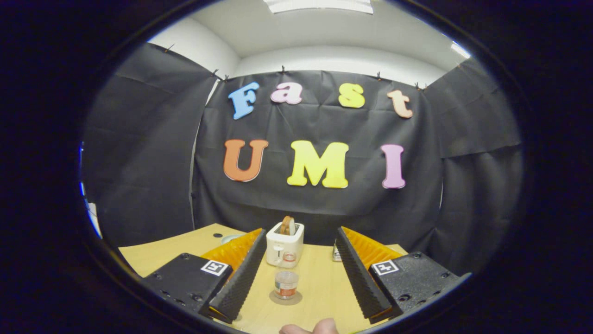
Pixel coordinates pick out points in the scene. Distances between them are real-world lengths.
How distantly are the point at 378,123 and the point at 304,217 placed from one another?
0.817 m

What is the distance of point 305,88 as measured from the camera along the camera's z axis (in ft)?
3.322

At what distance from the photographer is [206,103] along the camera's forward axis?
1.098m

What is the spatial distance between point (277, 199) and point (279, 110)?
27.85 inches

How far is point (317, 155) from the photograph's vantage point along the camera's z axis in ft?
2.894

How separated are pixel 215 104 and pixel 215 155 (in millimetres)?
597

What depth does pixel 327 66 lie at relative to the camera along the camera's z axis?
1068mm

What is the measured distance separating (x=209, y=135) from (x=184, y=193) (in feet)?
1.882

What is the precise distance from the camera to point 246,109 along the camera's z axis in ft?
3.506

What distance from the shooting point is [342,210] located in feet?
2.575

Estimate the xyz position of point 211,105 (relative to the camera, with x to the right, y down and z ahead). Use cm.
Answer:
(-83.6, -71.2, 110.7)

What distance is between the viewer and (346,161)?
0.842 meters

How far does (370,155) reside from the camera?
0.821 m

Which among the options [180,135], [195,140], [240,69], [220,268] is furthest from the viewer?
[240,69]

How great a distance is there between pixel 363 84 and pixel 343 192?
0.981 metres

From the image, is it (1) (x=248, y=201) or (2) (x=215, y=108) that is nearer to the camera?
(1) (x=248, y=201)

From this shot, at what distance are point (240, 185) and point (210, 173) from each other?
28.0 centimetres

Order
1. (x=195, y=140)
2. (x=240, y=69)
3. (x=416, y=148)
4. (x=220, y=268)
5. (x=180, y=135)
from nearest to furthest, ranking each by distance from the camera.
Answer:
(x=220, y=268) → (x=416, y=148) → (x=180, y=135) → (x=195, y=140) → (x=240, y=69)

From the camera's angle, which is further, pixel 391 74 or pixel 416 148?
pixel 391 74

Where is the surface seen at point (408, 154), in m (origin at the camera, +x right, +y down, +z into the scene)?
(0.660, -0.123, 0.761)

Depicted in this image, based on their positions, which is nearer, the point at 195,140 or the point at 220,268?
the point at 220,268

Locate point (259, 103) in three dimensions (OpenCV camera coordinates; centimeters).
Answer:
(-32.5, -61.6, 105.2)

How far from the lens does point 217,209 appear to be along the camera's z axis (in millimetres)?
940
